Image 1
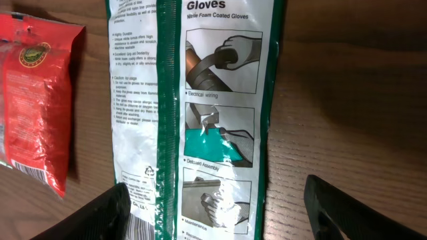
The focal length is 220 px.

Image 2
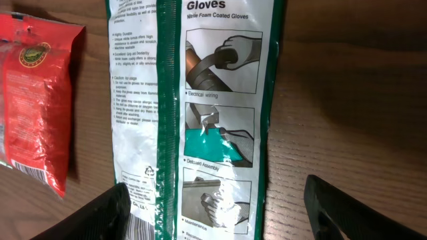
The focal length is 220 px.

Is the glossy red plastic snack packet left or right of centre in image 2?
left

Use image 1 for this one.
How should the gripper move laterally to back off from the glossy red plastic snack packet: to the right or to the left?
right

